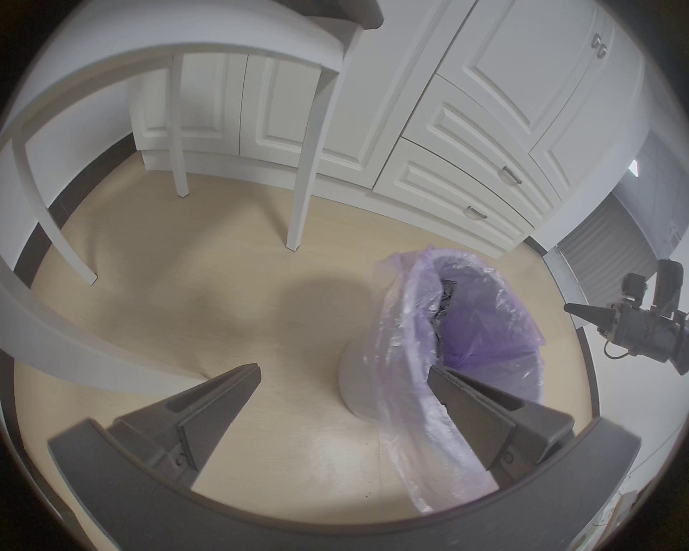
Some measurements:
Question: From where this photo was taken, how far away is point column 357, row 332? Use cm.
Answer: ~36.6 cm

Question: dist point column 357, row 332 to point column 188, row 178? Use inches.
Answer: ~26.6 in

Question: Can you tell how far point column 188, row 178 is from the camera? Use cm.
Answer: ~43.8 cm

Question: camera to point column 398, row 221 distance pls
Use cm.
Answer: ~64.9 cm

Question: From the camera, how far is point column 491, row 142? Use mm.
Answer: ~364 mm

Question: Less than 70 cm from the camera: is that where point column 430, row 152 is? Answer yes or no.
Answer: yes

